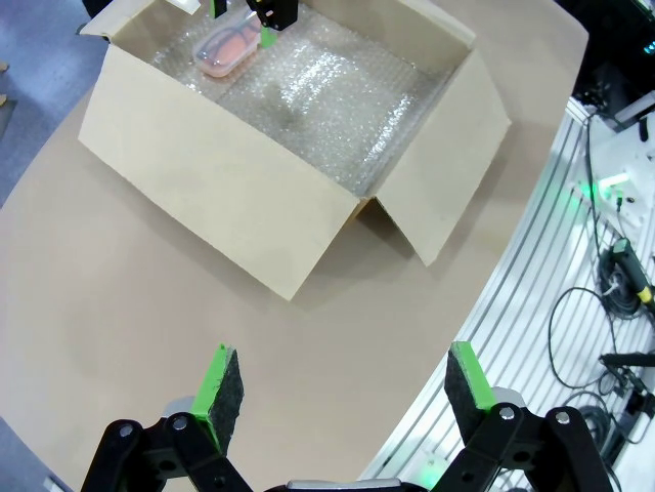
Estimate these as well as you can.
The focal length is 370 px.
How far off is point 153,463 from point 413,37? I need it in centimeters. Digits only.
50.6

How far off is point 102,298 from point 153,126? I need it in centimeters. Digits only.
20.6

How far off is point 31,230 from point 449,457? I need it in centimeters. Digits only.
71.6

depth of point 449,54
I need it in centimeters. Digits only.
41.4

Depth estimate for point 153,126, please. I need it in centimeters. Digits only.
34.8

Which is closer to the camera if you compare point 413,37 and point 153,463?
point 153,463

